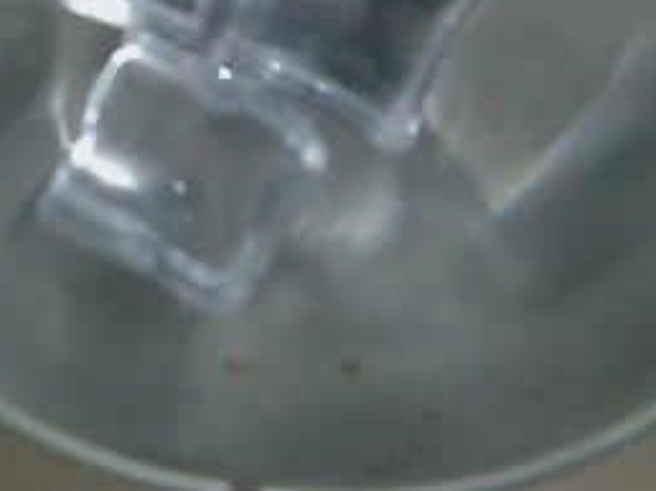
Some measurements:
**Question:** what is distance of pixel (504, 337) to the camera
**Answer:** 14.2cm

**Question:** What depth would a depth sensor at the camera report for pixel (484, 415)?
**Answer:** 12.8cm

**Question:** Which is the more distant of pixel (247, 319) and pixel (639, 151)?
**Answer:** pixel (639, 151)

